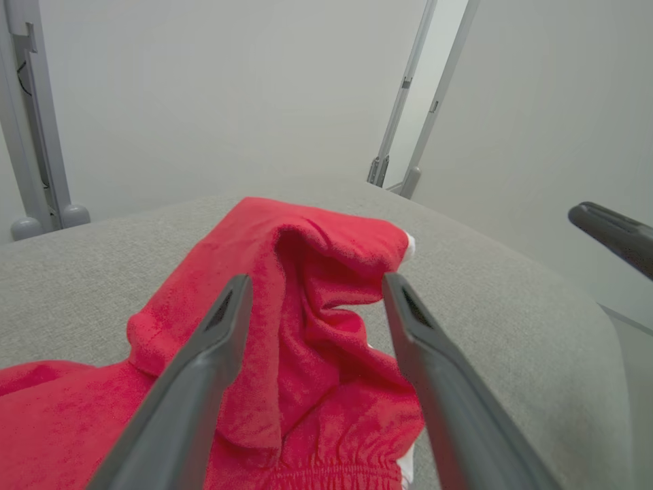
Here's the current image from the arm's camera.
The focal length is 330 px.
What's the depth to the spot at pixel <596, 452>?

24.1 centimetres

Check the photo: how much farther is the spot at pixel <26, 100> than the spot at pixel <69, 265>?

18.5 centimetres

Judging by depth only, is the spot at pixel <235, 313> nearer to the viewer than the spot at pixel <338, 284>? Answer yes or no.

Yes

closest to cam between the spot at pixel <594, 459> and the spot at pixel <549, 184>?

The spot at pixel <594, 459>

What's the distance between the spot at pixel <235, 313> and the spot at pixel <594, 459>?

30.7 centimetres

